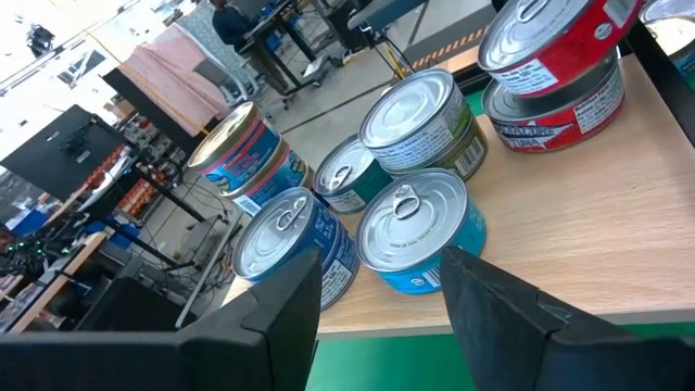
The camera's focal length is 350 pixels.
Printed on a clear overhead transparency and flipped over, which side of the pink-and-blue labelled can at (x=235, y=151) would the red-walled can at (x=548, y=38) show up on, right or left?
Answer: left
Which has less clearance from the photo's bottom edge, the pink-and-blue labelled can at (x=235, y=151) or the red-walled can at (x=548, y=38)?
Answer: the pink-and-blue labelled can
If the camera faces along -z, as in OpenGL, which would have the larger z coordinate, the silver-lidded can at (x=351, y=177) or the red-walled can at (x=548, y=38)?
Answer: the red-walled can
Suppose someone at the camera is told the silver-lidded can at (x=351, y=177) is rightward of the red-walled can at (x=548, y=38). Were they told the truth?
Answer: no
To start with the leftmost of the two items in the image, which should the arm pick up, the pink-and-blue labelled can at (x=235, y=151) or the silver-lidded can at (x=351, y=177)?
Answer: the pink-and-blue labelled can
